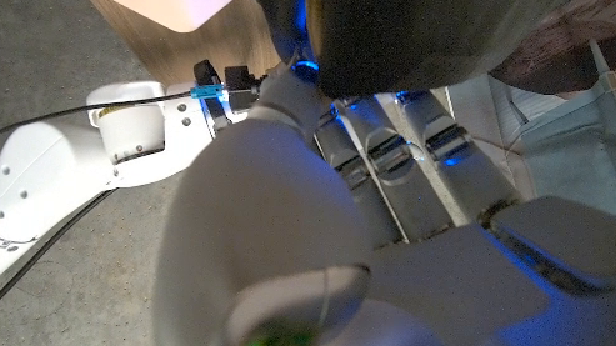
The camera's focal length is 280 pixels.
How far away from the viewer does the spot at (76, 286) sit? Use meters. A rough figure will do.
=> 0.65 meters.
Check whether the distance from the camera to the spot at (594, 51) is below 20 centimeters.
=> No.
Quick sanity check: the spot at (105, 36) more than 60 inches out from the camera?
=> No.
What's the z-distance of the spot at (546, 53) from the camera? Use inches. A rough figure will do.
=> 20 inches.
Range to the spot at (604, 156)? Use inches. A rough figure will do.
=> 18 inches.
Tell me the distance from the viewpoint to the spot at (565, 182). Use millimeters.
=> 542 millimeters.
